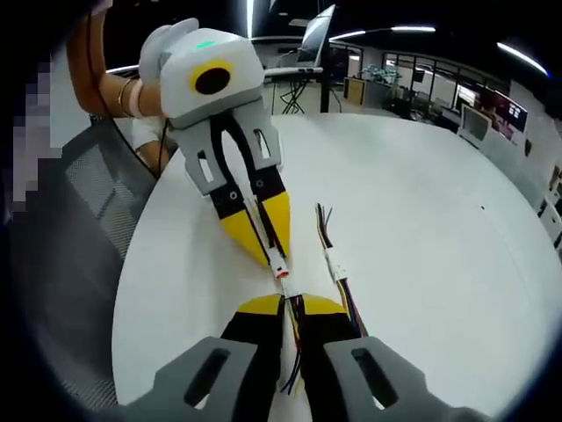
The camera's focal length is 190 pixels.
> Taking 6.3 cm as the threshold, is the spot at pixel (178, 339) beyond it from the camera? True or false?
True.
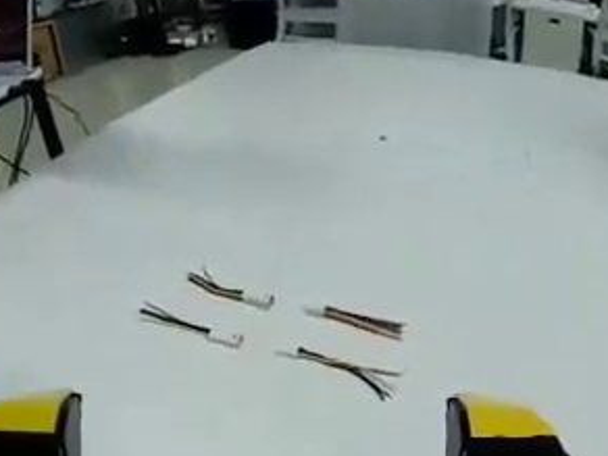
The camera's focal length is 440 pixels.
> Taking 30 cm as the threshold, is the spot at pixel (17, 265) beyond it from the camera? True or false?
True.
